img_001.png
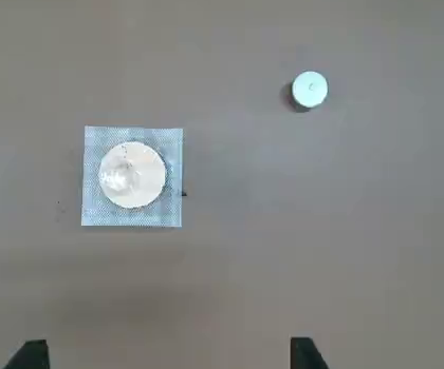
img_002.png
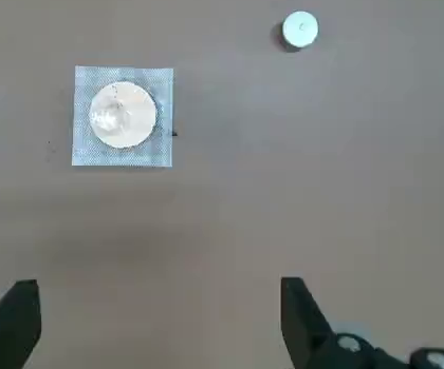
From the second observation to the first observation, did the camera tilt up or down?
Up.
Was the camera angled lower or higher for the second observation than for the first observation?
Lower.
